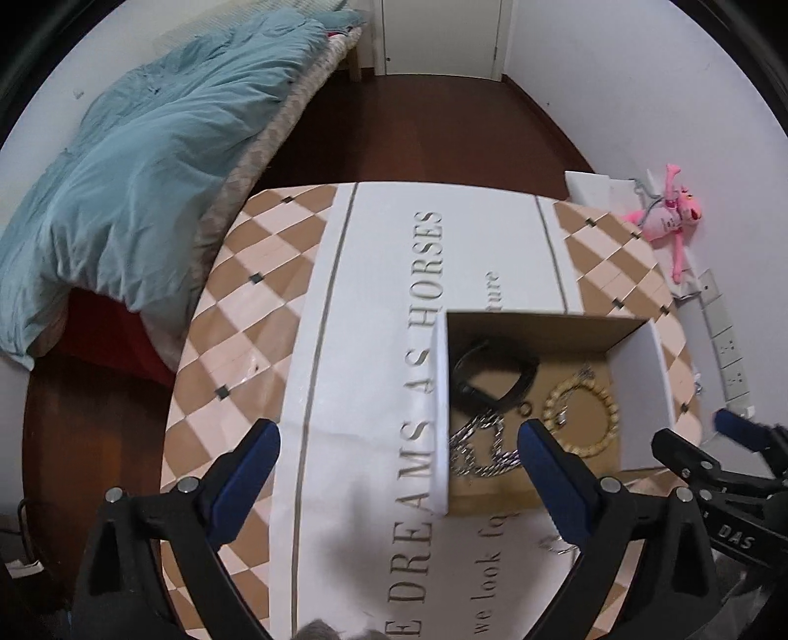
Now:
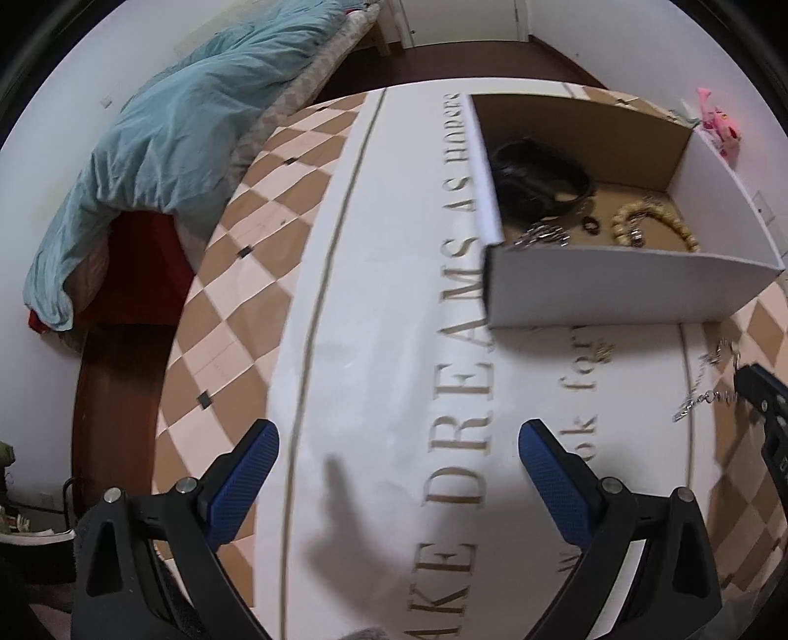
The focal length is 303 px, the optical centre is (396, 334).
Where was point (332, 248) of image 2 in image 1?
[306, 415]
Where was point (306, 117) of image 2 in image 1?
[271, 209]
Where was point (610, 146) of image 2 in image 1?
[563, 338]
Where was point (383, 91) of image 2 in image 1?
[355, 186]
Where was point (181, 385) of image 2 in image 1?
hidden
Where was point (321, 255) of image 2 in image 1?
[297, 420]
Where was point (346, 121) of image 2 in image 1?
[313, 233]
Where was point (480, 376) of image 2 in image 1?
[422, 531]
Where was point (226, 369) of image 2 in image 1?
hidden
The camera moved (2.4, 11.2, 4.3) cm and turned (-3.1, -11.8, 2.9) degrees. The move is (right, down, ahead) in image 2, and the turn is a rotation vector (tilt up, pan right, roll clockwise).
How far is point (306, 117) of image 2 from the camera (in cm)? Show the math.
Same point in image 1: (271, 209)
Lens distortion: too large to triangulate
Depth ≈ 30.3 cm
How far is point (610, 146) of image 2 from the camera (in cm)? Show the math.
Same point in image 1: (563, 338)
Lens distortion: too large to triangulate
Depth ≈ 13.6 cm
